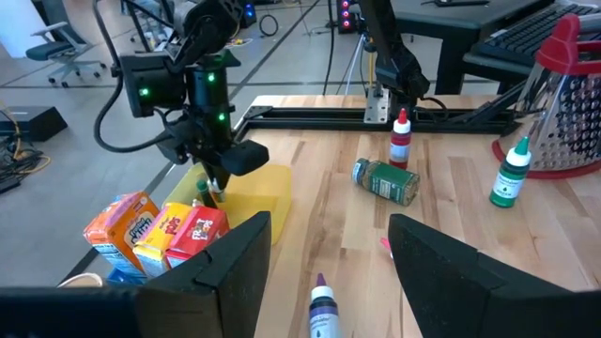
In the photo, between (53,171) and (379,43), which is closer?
(379,43)

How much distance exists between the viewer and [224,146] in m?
0.455

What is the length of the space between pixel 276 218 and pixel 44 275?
1.729m

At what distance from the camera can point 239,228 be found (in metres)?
0.091

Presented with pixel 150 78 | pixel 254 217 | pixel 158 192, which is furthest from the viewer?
pixel 158 192

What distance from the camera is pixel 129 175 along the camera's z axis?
2215 mm

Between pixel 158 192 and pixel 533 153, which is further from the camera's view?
pixel 158 192

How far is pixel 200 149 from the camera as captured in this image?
0.436 m

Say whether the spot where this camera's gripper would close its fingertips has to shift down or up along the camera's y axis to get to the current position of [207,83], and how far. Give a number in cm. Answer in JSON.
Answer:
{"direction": "up", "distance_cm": 13.4}

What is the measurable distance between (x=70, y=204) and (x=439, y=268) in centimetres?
252.1

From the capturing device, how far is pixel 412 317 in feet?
1.270

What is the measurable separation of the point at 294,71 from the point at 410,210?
124.39 inches

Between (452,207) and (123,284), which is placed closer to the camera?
(123,284)

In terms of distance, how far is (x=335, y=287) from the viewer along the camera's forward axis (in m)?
0.433

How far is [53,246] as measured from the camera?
68.23 inches

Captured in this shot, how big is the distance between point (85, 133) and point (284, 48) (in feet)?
8.664

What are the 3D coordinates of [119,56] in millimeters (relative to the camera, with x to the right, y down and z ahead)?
(-218, -135, 359)

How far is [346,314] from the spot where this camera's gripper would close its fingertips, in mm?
341

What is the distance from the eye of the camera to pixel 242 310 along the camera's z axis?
0.074 meters

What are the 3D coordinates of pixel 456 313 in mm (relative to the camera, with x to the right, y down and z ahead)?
(35, 32, 68)

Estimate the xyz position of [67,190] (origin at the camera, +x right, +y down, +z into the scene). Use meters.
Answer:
(-1.685, 0.141, 2.152)

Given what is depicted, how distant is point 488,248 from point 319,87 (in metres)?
2.680

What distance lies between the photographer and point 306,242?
1.645ft

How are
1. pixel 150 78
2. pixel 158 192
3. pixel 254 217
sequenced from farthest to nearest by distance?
pixel 158 192
pixel 150 78
pixel 254 217

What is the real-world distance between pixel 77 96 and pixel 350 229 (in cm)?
433.3

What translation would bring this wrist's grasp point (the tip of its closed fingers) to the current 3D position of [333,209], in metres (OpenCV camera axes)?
(0.047, 0.053, 0.447)

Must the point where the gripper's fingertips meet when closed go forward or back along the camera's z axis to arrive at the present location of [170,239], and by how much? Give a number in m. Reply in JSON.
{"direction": "forward", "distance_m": 0.235}
